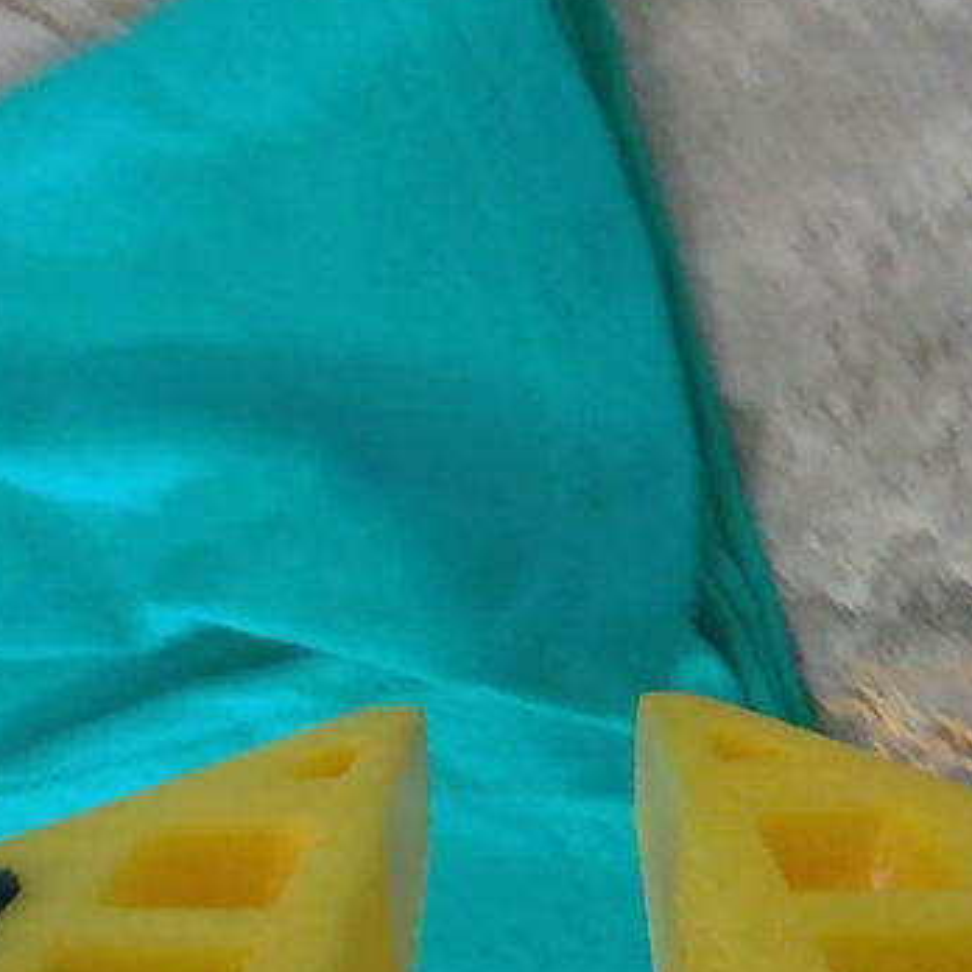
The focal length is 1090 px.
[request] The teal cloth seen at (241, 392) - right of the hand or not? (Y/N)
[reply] N
